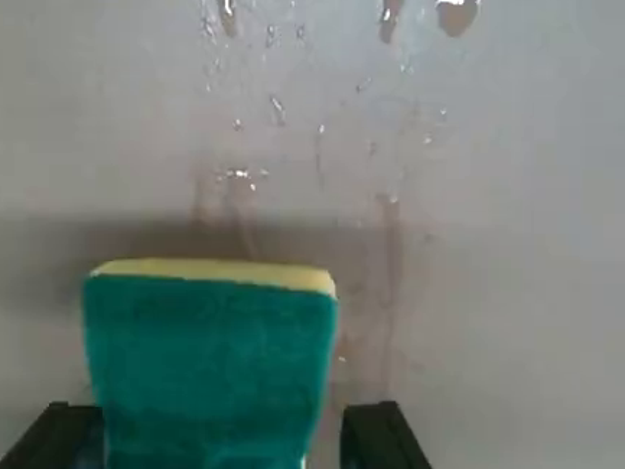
The sponge at column 202, row 413 lies at a distance from the spot at column 536, row 285 of about 0.11 metres.
The estimated distance from the spot at column 150, row 354 to the spot at column 248, row 436 is 0.04 metres.
Out of the spot at column 440, row 231 and the sponge at column 202, row 413, the one further from the camera is the spot at column 440, row 231.
